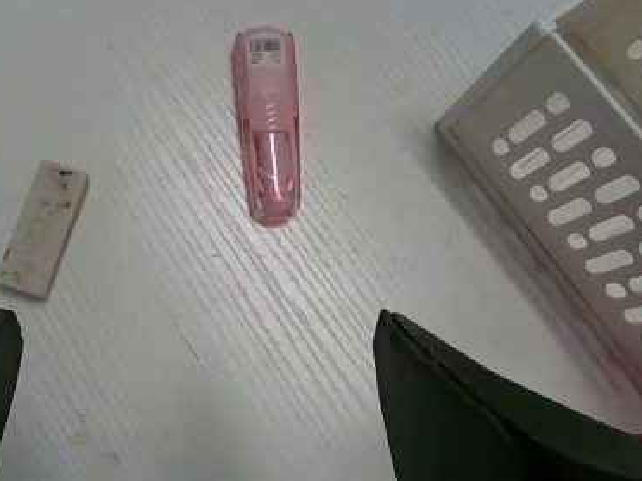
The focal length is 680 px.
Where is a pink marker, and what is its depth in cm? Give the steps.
Location: (264, 57)
Edge pixels: (262, 27), (275, 224)
Apparent span = √((275 − 262)² + (224 − 27)²) = 197 px
Physical span ≈ 8.6 cm
Distance from the camera = focal length × physical span / apparent span = 680 × 8.6 / 197 = 29.7 cm
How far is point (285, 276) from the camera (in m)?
0.285
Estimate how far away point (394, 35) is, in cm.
31.1
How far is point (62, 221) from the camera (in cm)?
27.3
